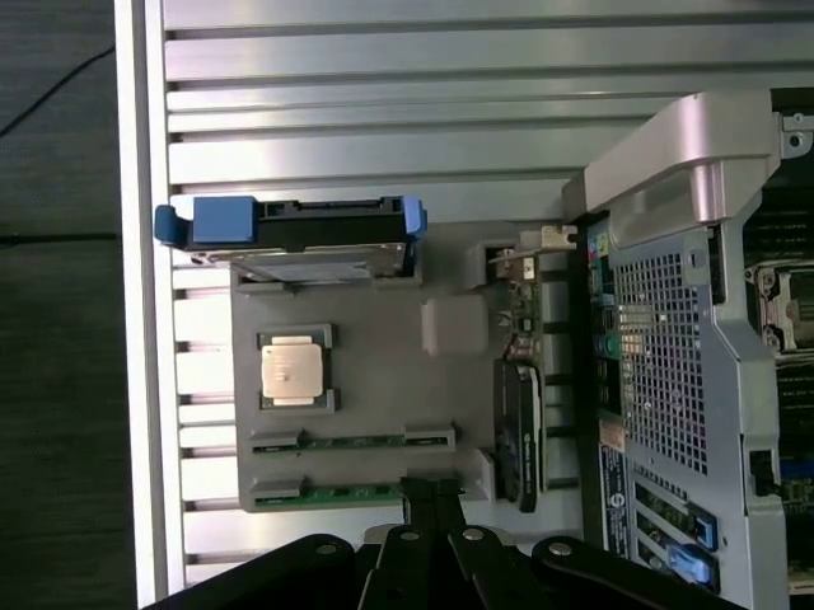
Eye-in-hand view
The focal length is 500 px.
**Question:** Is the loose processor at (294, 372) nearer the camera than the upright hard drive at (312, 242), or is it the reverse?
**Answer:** the upright hard drive

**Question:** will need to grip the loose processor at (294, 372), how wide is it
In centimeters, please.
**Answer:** Maybe 4.5 cm.

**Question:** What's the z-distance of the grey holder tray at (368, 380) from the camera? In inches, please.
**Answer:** Its depth is about 14.5 in.

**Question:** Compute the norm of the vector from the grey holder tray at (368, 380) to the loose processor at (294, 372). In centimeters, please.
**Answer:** ~5.4 cm

